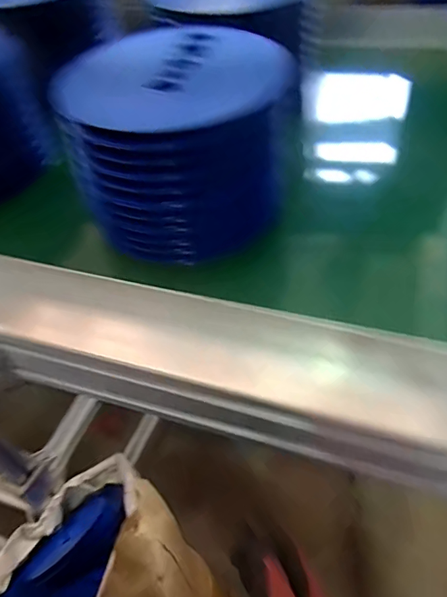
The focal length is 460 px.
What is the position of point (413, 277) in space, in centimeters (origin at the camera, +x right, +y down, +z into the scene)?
(69.3, -7.7, 165.8)

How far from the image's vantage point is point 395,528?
1.281 meters

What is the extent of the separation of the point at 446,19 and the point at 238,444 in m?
1.259

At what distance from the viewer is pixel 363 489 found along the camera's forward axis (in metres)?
1.338

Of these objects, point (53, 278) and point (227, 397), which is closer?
point (227, 397)

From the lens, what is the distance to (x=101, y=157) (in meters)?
0.324

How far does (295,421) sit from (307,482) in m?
1.210

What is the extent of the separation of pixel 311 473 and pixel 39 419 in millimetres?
945

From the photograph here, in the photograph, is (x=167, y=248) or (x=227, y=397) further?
(x=167, y=248)

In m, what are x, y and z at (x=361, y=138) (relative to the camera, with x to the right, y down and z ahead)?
(0.319, -0.372, 1.042)

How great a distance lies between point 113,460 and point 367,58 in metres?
0.863

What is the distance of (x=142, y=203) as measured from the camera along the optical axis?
1.143 feet

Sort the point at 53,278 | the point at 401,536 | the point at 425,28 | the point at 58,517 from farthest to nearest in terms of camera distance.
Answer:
1. the point at 401,536
2. the point at 58,517
3. the point at 425,28
4. the point at 53,278

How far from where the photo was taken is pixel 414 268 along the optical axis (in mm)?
1644

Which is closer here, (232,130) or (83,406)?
(232,130)

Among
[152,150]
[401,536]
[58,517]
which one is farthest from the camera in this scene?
[401,536]

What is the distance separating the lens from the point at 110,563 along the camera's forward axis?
0.709 m

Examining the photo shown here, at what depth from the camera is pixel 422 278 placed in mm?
1657

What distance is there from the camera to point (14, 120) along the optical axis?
0.450 metres

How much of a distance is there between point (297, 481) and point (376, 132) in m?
1.015

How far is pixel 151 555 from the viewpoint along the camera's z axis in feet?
2.621

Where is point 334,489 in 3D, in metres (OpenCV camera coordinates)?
(0.327, 0.561, 1.371)
